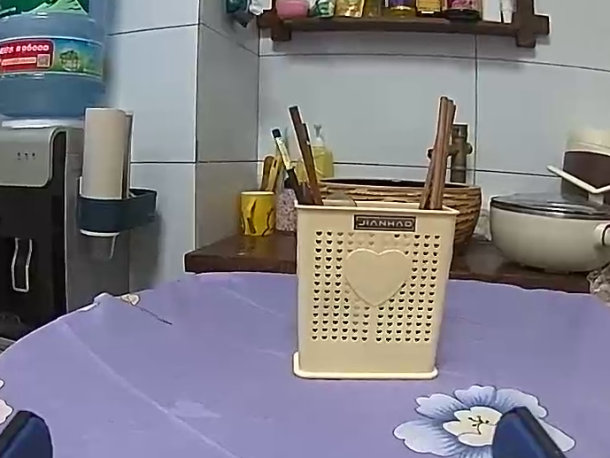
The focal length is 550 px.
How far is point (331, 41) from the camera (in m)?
1.380
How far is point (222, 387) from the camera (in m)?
0.453
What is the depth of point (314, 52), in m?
1.398
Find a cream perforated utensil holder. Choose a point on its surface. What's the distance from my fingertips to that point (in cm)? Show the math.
Where the fingertips would meet: at (269, 398), depth ≈ 13.1 cm
Cream perforated utensil holder: at (371, 267), depth ≈ 45.5 cm
Forward = object depth − fingertip depth = 45.5 − 13.1 = 32.4 cm
Right of the fingertips ≈ 8.5 cm
Down from the fingertips ≈ -2.5 cm
Straight-line distance = √(forward² + right² + down²) = √(32.4² + 8.5² + (-2.5)²) = 33.6 cm
